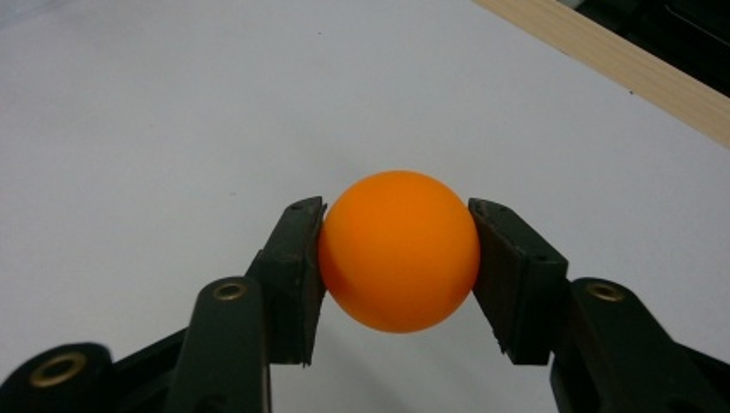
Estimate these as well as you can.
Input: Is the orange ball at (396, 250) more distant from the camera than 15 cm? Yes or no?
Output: No.
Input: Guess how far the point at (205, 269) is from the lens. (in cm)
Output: Approx. 17.7 cm.
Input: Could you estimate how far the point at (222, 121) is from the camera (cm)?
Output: Approx. 21.5 cm.
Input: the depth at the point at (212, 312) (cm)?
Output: Approx. 6.1 cm.
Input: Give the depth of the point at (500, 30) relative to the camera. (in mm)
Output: Approx. 274 mm.
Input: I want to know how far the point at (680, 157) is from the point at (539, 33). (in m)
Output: Approx. 0.142 m.
